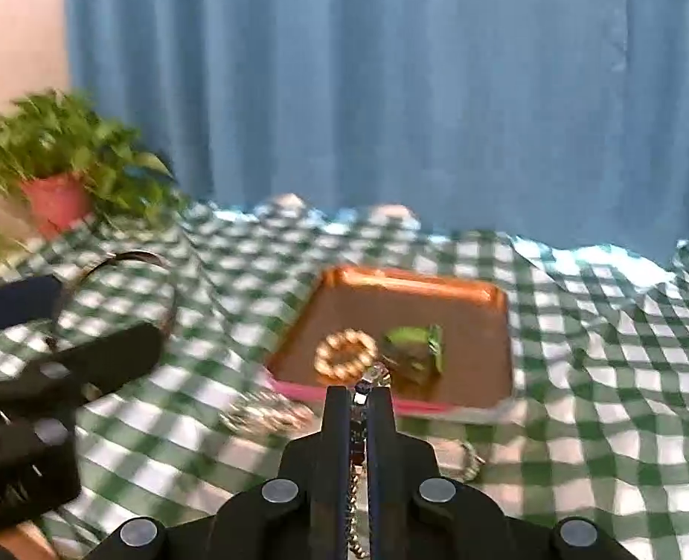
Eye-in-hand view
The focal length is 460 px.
depth of the spot at <405, 231>
Answer in m.
0.782
Say the depth of the spot at <677, 543>. Answer in m.
0.242
Who is nearer to the camera, the spot at <601, 14> or the spot at <191, 36>?
spot at <601, 14>
I'm wondering how far the spot at <191, 36> is from the spot at <186, 274>. Answer in m.
0.450
Along the viewing direction, how far away is the spot at <186, 274>? Answer in m.
0.654
